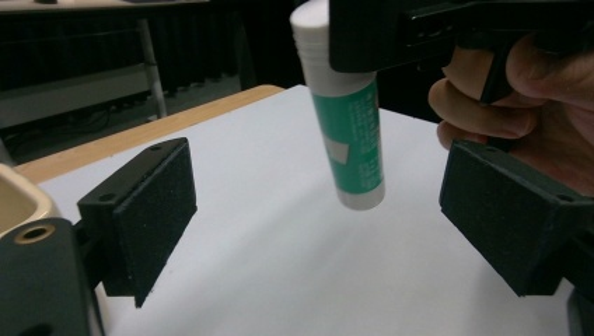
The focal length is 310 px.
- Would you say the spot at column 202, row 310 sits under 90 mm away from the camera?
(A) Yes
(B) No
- B
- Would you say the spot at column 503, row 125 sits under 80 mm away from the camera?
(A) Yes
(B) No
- B
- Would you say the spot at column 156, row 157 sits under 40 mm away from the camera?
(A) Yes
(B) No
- B
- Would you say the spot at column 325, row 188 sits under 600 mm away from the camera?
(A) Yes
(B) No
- A
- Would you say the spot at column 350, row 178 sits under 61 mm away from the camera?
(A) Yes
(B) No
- B
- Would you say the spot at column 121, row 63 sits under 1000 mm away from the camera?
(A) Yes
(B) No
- B
